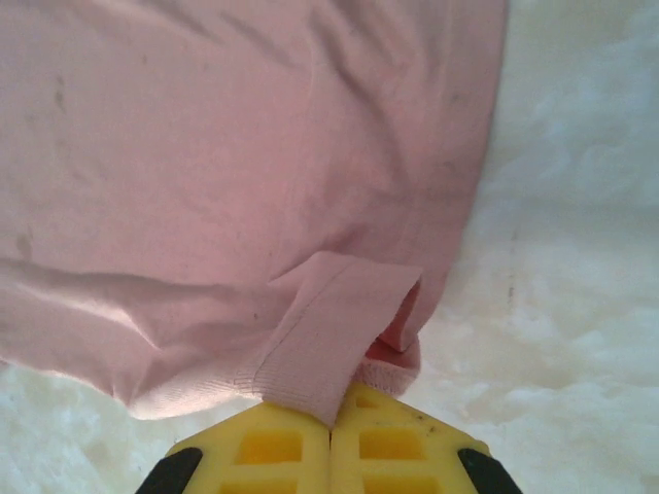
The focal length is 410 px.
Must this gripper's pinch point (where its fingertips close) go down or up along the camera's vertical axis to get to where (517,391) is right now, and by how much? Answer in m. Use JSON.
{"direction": "down", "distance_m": 0.026}

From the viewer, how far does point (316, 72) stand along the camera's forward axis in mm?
220

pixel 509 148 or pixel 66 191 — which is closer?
pixel 509 148

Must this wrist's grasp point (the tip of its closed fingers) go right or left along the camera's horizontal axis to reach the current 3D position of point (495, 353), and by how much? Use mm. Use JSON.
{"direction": "right", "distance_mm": 73}

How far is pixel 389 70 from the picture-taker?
0.204m

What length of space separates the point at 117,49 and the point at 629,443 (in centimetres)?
37.1

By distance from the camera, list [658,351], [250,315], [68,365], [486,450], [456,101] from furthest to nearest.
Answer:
[68,365] > [250,315] > [456,101] > [658,351] > [486,450]

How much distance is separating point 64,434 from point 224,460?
31.3 centimetres

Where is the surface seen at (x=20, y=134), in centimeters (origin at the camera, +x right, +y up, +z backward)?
(-25.6, 9.7, -33.1)

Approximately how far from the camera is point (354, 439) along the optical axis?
68 millimetres

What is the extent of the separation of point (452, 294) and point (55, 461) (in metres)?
0.316

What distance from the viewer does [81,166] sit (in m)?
0.297

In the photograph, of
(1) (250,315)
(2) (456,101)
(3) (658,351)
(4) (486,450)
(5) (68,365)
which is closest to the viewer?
(4) (486,450)

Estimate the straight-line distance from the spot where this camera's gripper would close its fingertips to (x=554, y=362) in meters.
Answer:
0.122

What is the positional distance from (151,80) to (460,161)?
8.35 inches

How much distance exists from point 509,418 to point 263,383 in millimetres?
141

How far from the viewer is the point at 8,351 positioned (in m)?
0.316

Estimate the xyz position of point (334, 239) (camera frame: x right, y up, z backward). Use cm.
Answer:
(0.2, 0.6, -20.7)

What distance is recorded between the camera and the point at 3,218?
336 millimetres

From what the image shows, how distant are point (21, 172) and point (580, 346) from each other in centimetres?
40.6

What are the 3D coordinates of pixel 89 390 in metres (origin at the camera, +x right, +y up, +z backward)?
(-0.172, -0.099, -0.286)

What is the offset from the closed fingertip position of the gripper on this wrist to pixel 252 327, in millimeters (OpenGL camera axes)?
(-43, -7, -129)

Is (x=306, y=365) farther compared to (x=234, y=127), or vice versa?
(x=234, y=127)

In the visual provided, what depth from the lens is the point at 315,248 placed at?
0.212 metres

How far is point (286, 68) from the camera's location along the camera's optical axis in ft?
0.749

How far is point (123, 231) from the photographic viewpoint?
274 mm

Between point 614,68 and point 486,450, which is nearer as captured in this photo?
point 486,450
